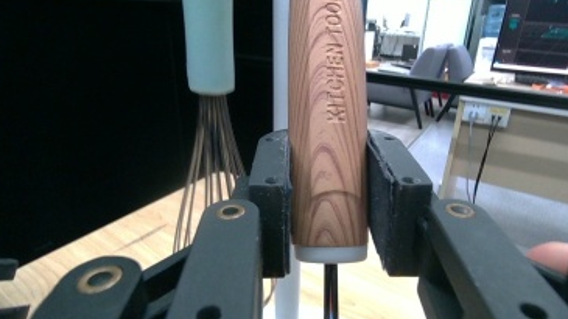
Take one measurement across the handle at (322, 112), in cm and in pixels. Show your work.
Physical size ≈ 2.2 cm
Edge pixels: (290, 113), (366, 112)
Size in pixels = √((366 - 290)² + (113 - 112)²) = 76 px
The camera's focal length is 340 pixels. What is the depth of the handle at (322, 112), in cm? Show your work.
Depth = focal length × physical size / size in pixels = 340 × 2.2 / 76 = 9.8 cm
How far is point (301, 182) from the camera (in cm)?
9.4
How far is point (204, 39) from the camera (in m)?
0.150
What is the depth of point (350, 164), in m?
0.094
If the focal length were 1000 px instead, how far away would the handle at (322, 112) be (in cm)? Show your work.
Depth = focal length × physical size / size in pixels = 1000 × 2.2 / 76 = 28.9 cm
